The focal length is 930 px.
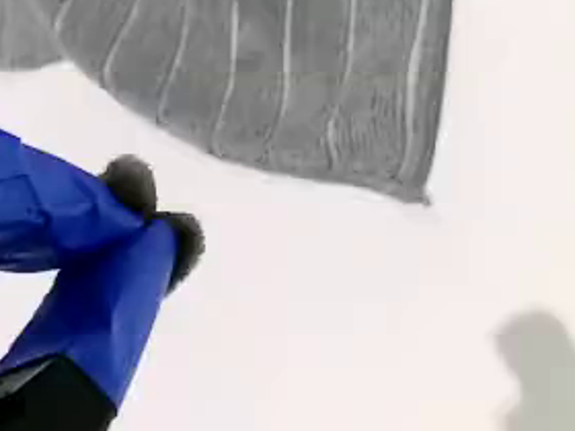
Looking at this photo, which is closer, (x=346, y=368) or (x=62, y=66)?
(x=346, y=368)

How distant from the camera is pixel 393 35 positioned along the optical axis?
254 millimetres

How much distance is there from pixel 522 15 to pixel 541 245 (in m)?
0.057

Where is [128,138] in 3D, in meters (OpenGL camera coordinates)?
(-0.058, 0.028, -0.336)

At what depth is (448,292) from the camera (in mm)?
252

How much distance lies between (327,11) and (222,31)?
45mm

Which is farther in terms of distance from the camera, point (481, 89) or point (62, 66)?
point (62, 66)

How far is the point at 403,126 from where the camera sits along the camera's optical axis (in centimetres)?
25.4

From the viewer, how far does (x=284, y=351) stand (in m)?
0.293

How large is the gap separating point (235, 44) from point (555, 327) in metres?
0.131

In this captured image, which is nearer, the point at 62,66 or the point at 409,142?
the point at 409,142

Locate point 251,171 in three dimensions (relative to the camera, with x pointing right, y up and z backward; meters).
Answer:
(-0.011, 0.014, -0.295)

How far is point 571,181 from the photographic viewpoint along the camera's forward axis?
22.7 cm

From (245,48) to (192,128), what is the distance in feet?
0.116

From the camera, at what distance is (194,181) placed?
31.5cm

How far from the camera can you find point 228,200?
30.5cm

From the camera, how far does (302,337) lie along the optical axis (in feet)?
0.943

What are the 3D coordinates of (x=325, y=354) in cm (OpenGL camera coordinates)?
(1.1, -4.1, -28.2)

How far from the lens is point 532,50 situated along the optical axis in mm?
230

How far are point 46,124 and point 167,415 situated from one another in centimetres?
12.8

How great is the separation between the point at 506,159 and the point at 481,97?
0.056 feet
